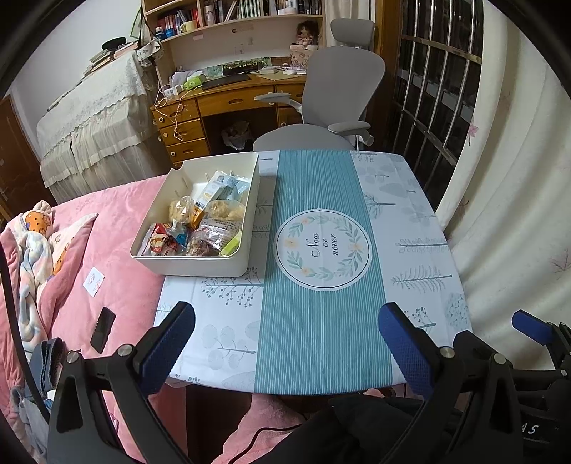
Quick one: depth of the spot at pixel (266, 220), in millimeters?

503 mm.

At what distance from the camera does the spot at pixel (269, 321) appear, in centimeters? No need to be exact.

37 cm.

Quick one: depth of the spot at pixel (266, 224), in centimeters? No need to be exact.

50 cm.

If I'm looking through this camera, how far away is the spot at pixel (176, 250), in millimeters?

428 mm.

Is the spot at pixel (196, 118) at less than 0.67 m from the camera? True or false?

False.

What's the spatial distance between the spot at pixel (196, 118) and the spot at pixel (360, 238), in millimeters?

1313 mm.

